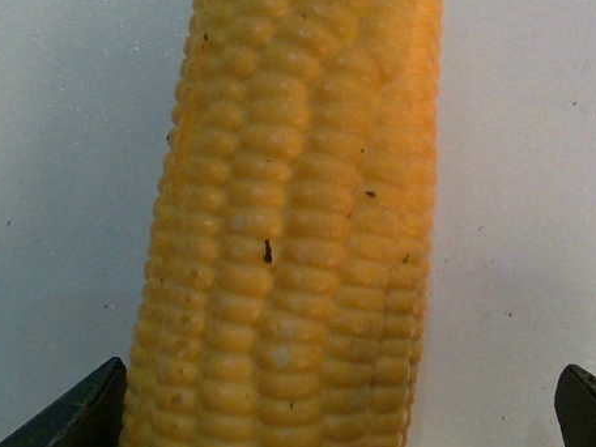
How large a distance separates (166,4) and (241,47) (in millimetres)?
56

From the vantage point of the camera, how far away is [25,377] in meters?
0.12

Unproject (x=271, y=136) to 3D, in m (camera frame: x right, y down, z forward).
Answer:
(-0.004, -0.012, 0.073)

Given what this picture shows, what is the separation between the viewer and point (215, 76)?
0.08 meters

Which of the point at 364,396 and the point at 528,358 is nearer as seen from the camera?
the point at 364,396

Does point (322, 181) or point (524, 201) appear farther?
point (524, 201)

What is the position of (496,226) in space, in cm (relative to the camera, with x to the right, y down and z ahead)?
(4.5, 0.1, 11.7)

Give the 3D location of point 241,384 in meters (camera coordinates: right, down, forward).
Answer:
(-0.008, 0.022, 0.069)

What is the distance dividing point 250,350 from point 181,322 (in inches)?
0.43

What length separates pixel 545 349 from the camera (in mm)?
116

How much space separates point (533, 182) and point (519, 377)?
0.146ft

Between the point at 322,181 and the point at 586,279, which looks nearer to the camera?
the point at 322,181

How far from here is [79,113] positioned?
0.12m

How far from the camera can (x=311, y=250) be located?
7.1 cm

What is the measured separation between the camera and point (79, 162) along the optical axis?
11.9 centimetres

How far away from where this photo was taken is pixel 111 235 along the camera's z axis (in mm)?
120

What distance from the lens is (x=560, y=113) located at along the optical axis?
12.0 cm

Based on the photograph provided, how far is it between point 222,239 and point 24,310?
0.07 meters

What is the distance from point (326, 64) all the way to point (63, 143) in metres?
0.07

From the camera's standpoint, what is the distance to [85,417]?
0.252ft

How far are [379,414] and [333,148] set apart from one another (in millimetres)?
39
